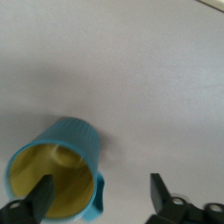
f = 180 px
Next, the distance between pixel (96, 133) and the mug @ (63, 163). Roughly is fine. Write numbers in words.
six centimetres
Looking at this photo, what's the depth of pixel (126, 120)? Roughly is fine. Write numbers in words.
twenty-four centimetres
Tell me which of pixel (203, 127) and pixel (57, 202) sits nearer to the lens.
pixel (57, 202)
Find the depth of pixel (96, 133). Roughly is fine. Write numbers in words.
twenty-four centimetres
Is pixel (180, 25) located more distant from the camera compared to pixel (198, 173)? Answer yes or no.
no
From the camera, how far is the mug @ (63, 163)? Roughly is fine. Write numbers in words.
twenty-five centimetres
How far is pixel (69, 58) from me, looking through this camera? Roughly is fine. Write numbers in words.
twenty-three centimetres
